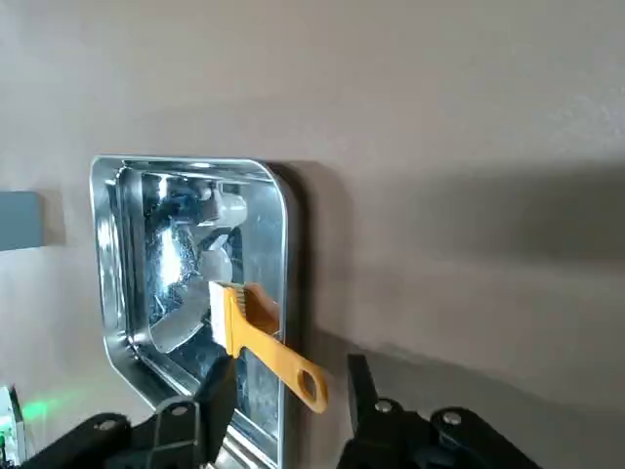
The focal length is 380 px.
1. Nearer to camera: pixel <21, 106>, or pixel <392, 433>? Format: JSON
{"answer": "pixel <392, 433>"}
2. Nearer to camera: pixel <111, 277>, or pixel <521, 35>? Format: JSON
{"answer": "pixel <521, 35>"}
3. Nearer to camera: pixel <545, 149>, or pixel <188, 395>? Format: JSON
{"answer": "pixel <545, 149>"}
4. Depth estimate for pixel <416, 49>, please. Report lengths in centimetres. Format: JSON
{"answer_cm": 14.4}
